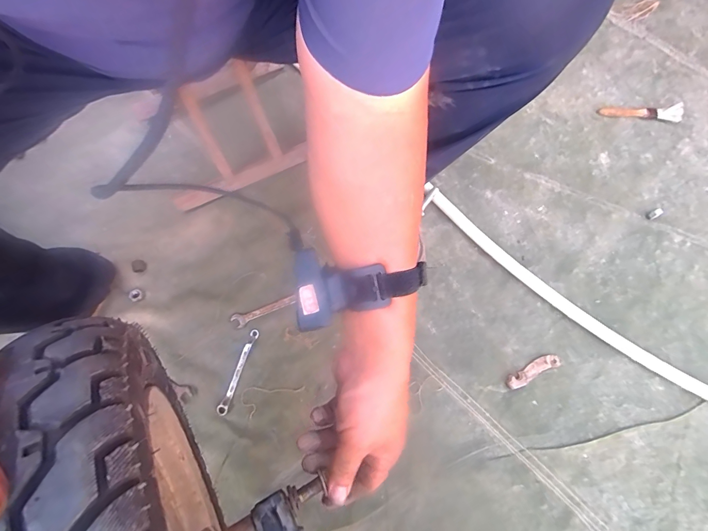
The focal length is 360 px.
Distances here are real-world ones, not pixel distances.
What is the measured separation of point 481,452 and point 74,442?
1.825 ft

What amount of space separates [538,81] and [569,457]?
1.792ft

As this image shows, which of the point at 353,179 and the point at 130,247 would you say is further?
the point at 130,247

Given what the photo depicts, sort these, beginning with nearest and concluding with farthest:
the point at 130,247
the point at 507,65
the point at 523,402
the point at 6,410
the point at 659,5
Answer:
the point at 6,410
the point at 507,65
the point at 523,402
the point at 130,247
the point at 659,5

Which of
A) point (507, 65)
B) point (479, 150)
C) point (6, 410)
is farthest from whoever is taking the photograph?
point (479, 150)

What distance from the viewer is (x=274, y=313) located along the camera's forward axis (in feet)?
2.063

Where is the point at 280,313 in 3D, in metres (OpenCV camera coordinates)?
(-0.128, 0.084, 0.630)

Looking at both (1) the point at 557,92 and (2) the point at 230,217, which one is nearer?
(2) the point at 230,217

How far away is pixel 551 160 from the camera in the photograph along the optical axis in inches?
27.54

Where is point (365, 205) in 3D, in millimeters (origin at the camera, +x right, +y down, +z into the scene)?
(9, -47, 281)

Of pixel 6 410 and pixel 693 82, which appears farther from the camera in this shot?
pixel 693 82

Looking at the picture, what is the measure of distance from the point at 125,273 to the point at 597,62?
1029mm

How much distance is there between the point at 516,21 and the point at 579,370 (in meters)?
0.544

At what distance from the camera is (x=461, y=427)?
0.565m

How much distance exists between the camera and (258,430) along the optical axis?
567mm

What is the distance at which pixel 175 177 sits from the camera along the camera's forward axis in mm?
686

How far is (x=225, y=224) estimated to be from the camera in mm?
666

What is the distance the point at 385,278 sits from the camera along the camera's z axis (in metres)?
0.290

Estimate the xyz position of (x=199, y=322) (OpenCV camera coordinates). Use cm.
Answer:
(-26.0, 9.6, 60.7)

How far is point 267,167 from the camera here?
66.8cm

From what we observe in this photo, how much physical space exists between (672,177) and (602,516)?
1.993 feet

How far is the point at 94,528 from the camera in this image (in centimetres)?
12.8

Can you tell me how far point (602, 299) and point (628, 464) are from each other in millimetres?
255
